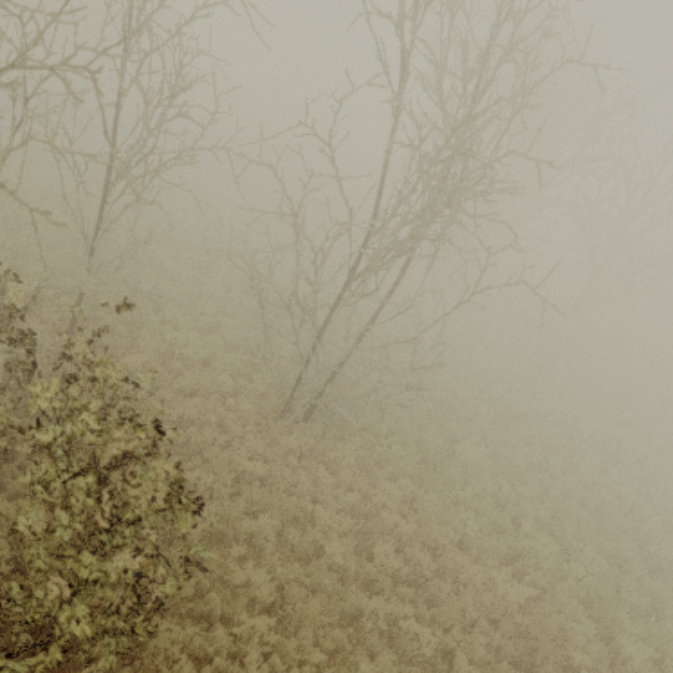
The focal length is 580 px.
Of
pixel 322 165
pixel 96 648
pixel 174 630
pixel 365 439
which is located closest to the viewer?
pixel 96 648

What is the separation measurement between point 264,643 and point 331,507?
2.88 metres

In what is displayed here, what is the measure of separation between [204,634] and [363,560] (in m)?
3.40

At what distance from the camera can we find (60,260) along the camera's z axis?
14.0 m

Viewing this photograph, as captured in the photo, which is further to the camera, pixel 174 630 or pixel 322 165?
pixel 322 165

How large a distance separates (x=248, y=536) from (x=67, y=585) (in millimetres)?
5418

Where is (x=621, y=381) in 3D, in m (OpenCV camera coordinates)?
(11.21, 1.93, 25.31)

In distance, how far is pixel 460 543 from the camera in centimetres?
1210

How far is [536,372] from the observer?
71.9 ft

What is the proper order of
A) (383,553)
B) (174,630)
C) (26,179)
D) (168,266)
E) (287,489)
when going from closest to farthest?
(174,630), (383,553), (287,489), (168,266), (26,179)

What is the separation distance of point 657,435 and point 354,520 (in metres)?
16.3

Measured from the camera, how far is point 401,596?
32.4 feet

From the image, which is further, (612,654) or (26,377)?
(612,654)

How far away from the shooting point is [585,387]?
2347 cm

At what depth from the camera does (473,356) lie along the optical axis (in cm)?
2180

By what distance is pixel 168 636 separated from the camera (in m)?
6.78

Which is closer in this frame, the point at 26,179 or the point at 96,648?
the point at 96,648

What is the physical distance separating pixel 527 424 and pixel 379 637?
10255 mm

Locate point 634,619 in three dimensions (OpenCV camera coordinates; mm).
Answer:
(5876, 5755, 12403)

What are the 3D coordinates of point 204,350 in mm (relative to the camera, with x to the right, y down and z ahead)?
(-3034, 346, 12792)

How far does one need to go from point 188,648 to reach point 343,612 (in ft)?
9.42

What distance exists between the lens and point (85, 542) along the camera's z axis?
223 inches

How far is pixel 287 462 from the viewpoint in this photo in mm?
11383
